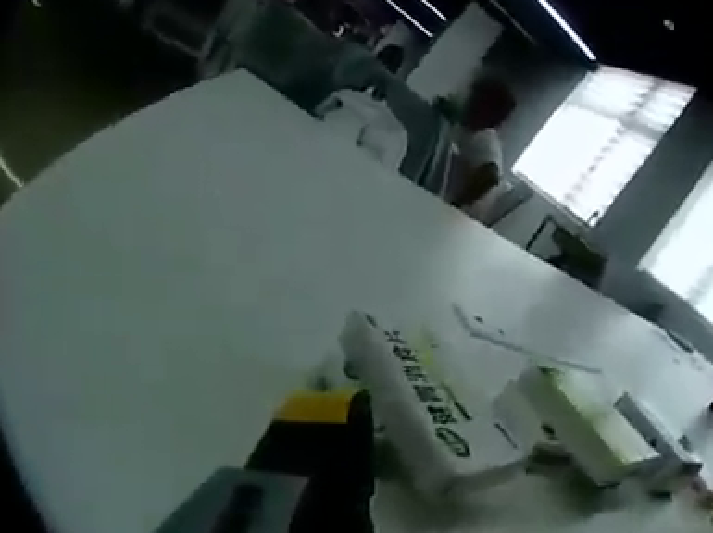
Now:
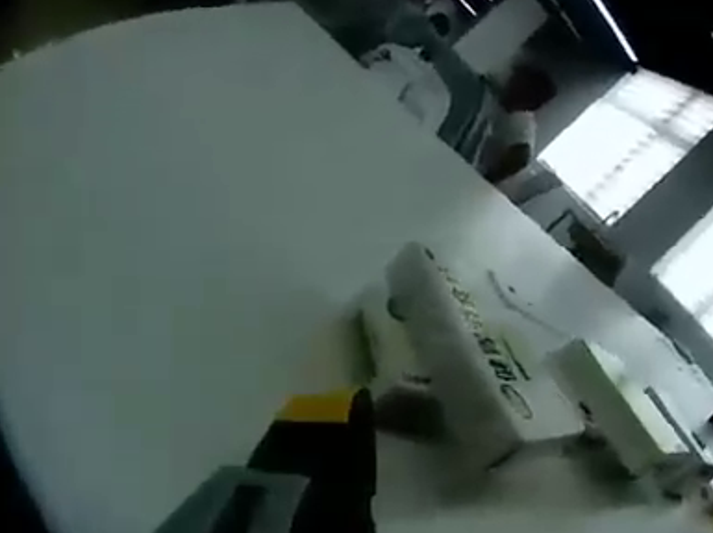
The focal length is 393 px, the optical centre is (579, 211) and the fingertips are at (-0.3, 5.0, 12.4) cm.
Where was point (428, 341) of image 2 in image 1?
[377, 396]
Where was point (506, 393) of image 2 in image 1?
[443, 436]
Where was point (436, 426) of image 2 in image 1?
[394, 465]
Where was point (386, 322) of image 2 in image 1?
[343, 382]
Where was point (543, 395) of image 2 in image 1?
[483, 431]
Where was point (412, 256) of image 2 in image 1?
[356, 326]
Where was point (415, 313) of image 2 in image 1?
[365, 373]
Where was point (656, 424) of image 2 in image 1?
[623, 435]
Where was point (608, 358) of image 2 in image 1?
[572, 375]
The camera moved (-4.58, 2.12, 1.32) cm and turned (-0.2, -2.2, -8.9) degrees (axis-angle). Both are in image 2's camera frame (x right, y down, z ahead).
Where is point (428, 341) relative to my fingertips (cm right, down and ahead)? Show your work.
In image 1: (377, 396)
Lens distortion: too large to triangulate
Depth ≈ 16.7 cm
Right of the camera ≈ -7.1 cm
Down from the camera ≈ 6.1 cm
Offset = (right, down, depth) - fingertips = (-7.1, 6.1, 16.7) - (-0.3, 5.0, 12.4) = (-6.8, 1.1, 4.3) cm
Is that point where the fingertips would close? no
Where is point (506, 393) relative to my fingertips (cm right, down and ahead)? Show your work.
In image 1: (443, 436)
Lens distortion: too large to triangulate
Depth ≈ 15.4 cm
Right of the camera ≈ -3.1 cm
Down from the camera ≈ 7.8 cm
Offset = (right, down, depth) - fingertips = (-3.1, 7.8, 15.4) - (-0.3, 5.0, 12.4) = (-2.8, 2.8, 3.0) cm
Is that point where the fingertips would close? no
